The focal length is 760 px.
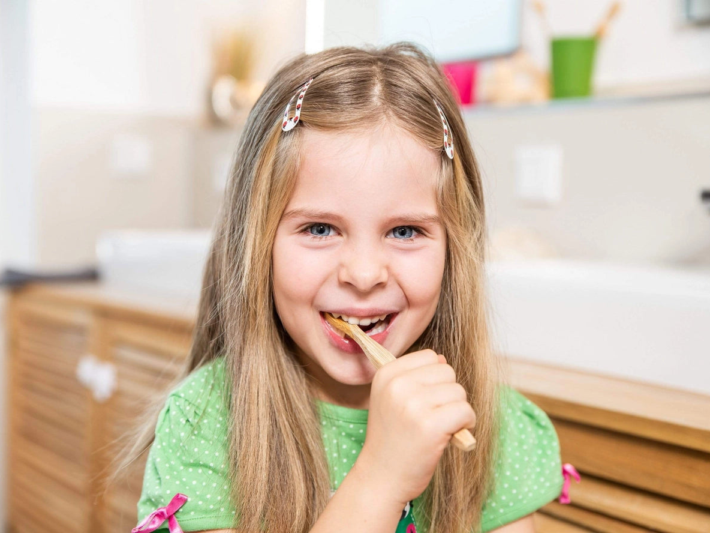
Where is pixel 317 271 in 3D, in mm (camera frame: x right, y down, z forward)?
(-35, 5, 708)

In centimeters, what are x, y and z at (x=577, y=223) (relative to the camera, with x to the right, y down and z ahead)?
(40, -8, 138)

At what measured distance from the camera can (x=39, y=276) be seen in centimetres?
184

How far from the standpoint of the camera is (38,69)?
193 centimetres

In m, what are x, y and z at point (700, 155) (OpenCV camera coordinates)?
(0.56, -0.18, 1.23)

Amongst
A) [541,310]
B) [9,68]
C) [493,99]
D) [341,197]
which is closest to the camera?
[341,197]

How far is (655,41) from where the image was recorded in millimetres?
1343

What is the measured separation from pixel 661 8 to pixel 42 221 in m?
1.52

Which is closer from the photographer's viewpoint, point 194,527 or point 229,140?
point 194,527

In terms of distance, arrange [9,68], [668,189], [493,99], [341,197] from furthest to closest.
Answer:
[9,68], [493,99], [668,189], [341,197]

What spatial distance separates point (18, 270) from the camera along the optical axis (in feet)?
6.18

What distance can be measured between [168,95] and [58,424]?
0.95 meters

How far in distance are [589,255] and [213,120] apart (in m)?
1.25

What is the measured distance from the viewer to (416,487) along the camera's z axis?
0.62m

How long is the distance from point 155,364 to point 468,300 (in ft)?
2.58

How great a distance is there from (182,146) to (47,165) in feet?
1.28

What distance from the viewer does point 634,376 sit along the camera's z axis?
91 centimetres

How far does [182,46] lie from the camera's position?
7.03ft

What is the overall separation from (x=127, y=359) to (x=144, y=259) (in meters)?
0.28

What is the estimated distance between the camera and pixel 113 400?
5.05 ft

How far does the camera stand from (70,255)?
2.01 m

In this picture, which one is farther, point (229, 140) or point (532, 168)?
point (229, 140)
